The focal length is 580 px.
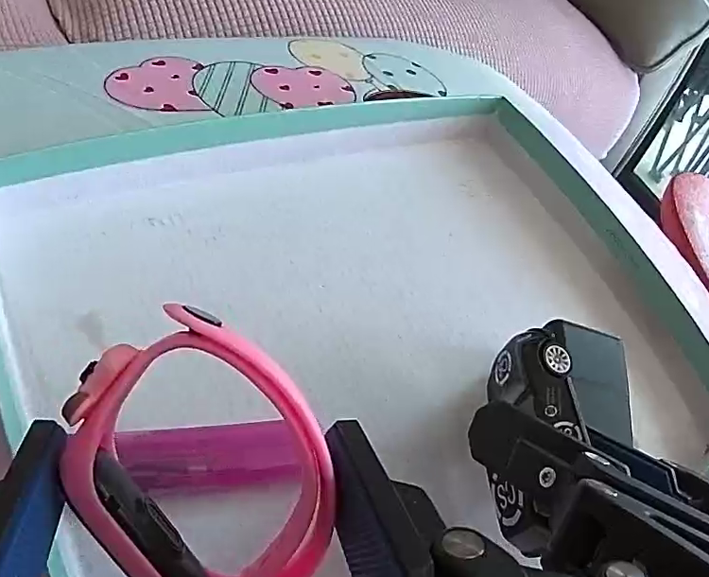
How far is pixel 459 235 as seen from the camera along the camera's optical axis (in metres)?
0.277

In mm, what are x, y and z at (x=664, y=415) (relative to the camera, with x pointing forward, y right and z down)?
(256, 158, 60)

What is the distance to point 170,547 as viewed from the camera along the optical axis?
0.103 m

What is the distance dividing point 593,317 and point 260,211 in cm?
17.2

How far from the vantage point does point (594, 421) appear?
0.198 meters

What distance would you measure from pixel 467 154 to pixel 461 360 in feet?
0.464

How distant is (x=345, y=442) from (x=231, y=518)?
0.072 metres

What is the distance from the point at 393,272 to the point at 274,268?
0.052 meters

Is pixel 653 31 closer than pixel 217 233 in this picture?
No

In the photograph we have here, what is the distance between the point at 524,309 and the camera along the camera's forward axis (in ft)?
0.857

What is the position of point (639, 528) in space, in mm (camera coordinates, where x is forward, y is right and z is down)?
(102, 62, 47)

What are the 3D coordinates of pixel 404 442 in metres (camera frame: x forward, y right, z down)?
(0.198, 0.019, 0.052)

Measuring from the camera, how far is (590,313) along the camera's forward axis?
10.95 inches

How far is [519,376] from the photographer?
6.93 inches

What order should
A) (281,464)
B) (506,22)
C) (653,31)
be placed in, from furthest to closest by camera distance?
(653,31)
(506,22)
(281,464)

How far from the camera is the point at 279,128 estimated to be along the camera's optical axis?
247 millimetres

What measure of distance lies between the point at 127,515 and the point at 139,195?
154 mm

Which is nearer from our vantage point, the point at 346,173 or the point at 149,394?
the point at 149,394

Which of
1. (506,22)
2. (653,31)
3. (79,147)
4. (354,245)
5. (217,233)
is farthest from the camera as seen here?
(653,31)

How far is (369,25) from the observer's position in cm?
47.3

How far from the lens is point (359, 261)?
0.242 meters

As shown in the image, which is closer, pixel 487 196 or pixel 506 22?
pixel 487 196

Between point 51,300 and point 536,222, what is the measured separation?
24.5cm
